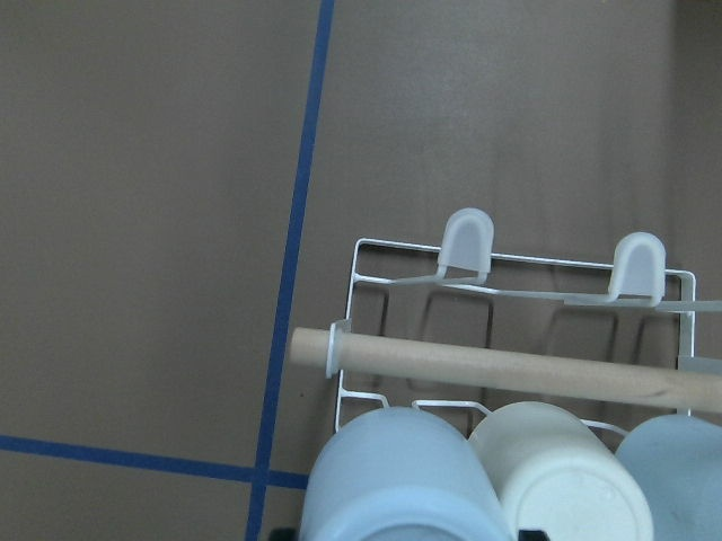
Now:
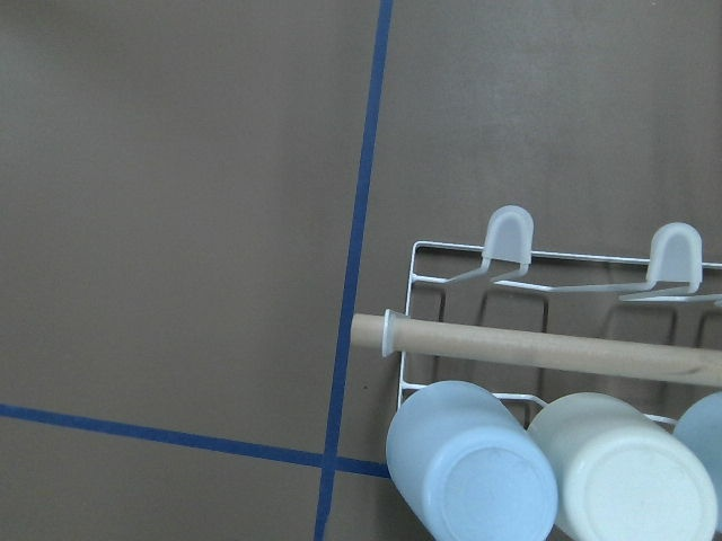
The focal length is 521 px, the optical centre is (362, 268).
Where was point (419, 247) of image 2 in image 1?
[362, 244]
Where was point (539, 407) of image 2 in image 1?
[482, 415]
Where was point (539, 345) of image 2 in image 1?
[500, 365]
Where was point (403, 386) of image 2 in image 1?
[342, 393]
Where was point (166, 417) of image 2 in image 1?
[74, 430]
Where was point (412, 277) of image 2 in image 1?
[354, 277]
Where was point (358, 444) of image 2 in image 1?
[292, 456]
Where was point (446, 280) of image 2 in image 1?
[390, 280]
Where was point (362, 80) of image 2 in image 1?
[303, 61]
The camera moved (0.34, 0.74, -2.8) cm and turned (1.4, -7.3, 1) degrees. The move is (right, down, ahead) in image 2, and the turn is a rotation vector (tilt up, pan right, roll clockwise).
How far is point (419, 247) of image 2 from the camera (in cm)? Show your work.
Same point in image 1: (362, 244)
Lens distortion: small
Corrected for the turn = (362, 244) rotated by (-1.4, 7.3, -1) degrees = (428, 256)
Parallax in x = 428 − 419 = 9 px, too small to triangulate
Estimated depth ≈ 39.1 cm
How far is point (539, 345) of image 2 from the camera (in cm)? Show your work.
Same point in image 1: (500, 365)
Lens distortion: small
Corrected for the turn = (500, 365) rotated by (-1.4, 7.3, -1) degrees = (577, 380)
Parallax in x = 577 − 539 = 38 px
Pixels from centre = 577 − 362 = 215 px
Depth = (focal length × move right − pixels from centre × move ahead) ÷ parallax = (521 × 0.34 − 215 × (-2.8)) ÷ 38 = (177.14 − (-602)) ÷ 38 = 779.14 ÷ 38 = 20.5 cm
